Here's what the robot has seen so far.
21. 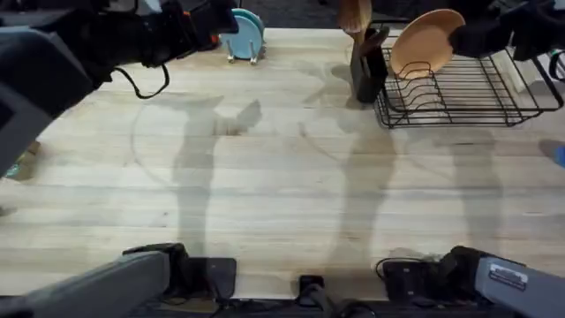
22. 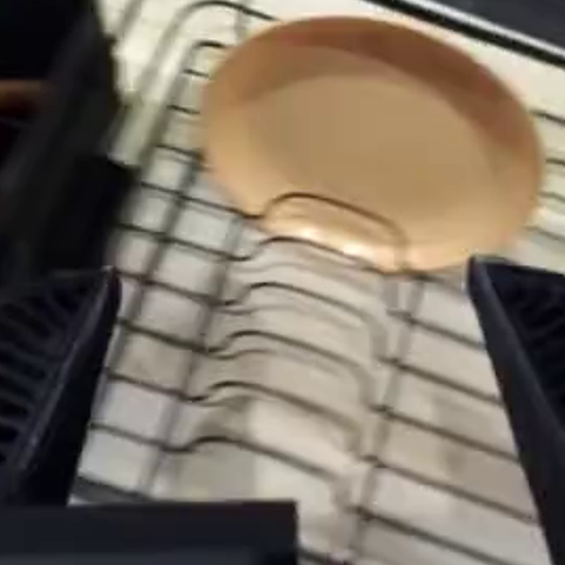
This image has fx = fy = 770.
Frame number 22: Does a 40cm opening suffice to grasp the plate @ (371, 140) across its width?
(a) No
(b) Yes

(b) Yes

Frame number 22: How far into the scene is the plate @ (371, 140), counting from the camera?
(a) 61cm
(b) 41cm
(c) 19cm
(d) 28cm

(b) 41cm

